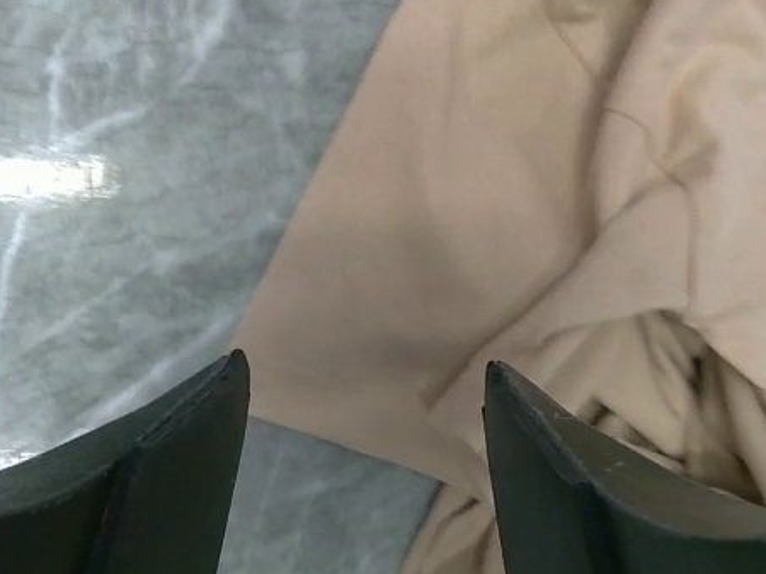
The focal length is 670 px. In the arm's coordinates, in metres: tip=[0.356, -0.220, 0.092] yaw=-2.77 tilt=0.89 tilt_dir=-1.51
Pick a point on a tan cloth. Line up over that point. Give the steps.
Tan cloth: pixel (628, 166)
Going straight down, the gripper lands at: (290, 336)
Error right in the picture ≈ 0.109 m
Error up in the picture ≈ 0.059 m
Picture right, in the arm's axes = (cos(yaw), sin(yaw)) = (cos(-2.77), sin(-2.77)) = (-0.932, -0.363)
Picture up, in the arm's axes = (-sin(yaw), cos(yaw)) = (0.363, -0.932)
Move = error right * picture right + error up * picture up = 0.109 * (-0.932, -0.363) + 0.059 * (0.363, -0.932) = (-0.080, -0.095) m
Goal = tip + move = (0.356, -0.220) + (-0.080, -0.095) = (0.276, -0.315) m
Length of the move = sqrt((-0.080)^2 + (-0.095)^2) = 0.124 m
Lined up already (within 0.02 m)? 0.124 >= 0.02, so no
